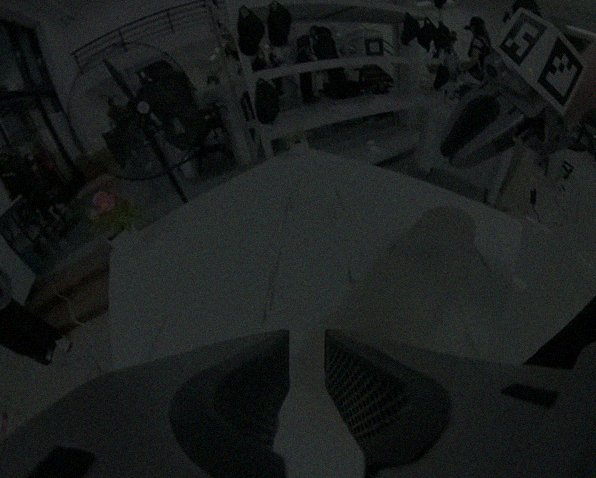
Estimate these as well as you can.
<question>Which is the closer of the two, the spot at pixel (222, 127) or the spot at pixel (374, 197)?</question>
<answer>the spot at pixel (374, 197)</answer>
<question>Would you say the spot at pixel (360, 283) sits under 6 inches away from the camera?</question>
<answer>no</answer>
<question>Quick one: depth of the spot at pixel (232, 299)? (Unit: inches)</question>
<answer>12.0 inches</answer>
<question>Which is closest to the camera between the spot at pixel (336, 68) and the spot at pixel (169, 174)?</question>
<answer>the spot at pixel (169, 174)</answer>
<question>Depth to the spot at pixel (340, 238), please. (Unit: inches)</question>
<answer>14.0 inches</answer>
